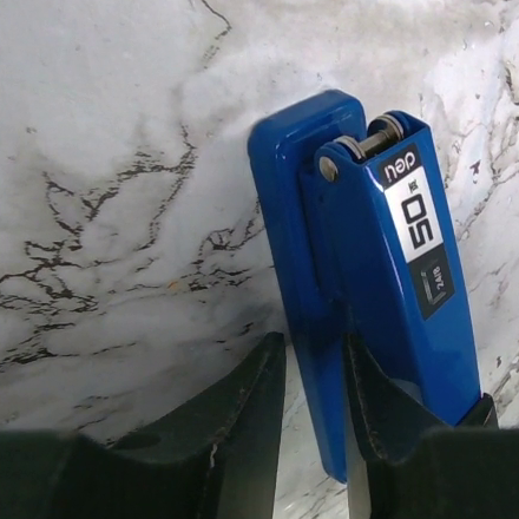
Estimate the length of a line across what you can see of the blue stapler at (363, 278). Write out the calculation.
Physical size ≈ 4.9 cm
Endpoints: (282, 298), (457, 257)
Apparent size = sqrt((457 - 282)^2 + (298 - 257)^2) = 180 px
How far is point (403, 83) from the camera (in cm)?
14.9
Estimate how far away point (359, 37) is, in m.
0.131
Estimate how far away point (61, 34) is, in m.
0.085
